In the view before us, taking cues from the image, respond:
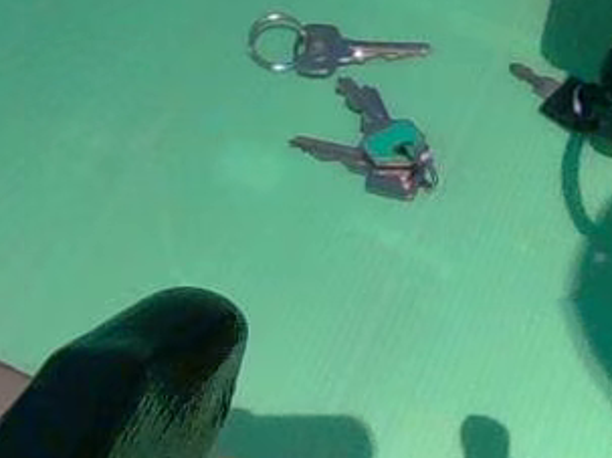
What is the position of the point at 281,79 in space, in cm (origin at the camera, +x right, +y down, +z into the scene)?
(-0.8, -5.5, 31.3)

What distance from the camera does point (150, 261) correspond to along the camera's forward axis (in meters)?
0.282

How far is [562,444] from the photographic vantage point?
0.774 ft

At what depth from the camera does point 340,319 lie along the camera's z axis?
10.40 inches

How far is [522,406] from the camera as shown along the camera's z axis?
0.243 m

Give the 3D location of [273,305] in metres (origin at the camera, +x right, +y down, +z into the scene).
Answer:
(-0.010, 0.026, 0.269)

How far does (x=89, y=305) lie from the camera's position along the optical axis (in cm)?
27.7

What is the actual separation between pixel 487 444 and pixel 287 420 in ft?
0.201

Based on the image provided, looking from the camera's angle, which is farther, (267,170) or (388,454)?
(267,170)

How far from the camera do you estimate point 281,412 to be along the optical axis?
252 millimetres

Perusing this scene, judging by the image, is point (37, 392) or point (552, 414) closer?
point (37, 392)

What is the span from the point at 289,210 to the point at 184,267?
4.0cm

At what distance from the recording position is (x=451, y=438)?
24.2 cm

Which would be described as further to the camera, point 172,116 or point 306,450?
point 172,116

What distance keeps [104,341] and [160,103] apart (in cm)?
24.1

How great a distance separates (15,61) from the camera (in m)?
0.332
